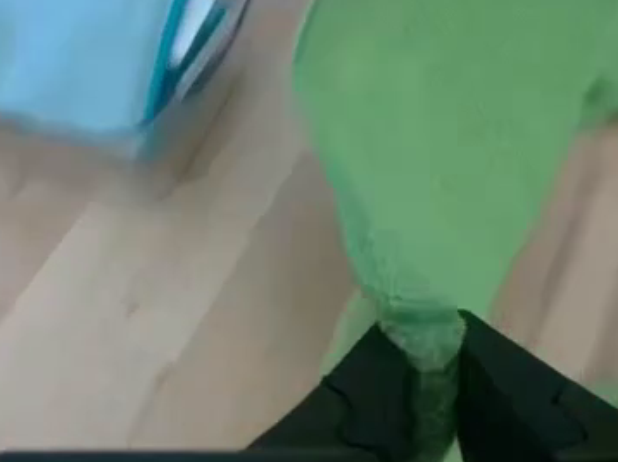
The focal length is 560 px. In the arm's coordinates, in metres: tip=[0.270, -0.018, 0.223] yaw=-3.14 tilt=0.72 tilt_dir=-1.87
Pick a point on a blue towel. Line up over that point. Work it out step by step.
Blue towel: at (26, 12)
Going straight down, the gripper lands at: (297, 403)
Gap right in the picture ≈ -0.161 m
Gap up in the picture ≈ 0.197 m
Picture right, in the arm's axes = (cos(yaw), sin(yaw)) = (cos(-3.14), sin(-3.14)) = (-1.000, -0.002)
Picture up, in the arm's axes = (-sin(yaw), cos(yaw)) = (0.002, -1.000)
Move = gap right · picture right + gap up · picture up = -0.161 · (-1.000, -0.002) + 0.197 · (0.002, -1.000) = (0.161, -0.197) m
New position = tip + move = (0.270, -0.018) + (0.161, -0.197) = (0.431, -0.215) m
Length of the move = √(0.161² + (-0.197)²) = 0.254 m
Lined up before the move (within 0.02 m)? 0.254 ≥ 0.02, so no
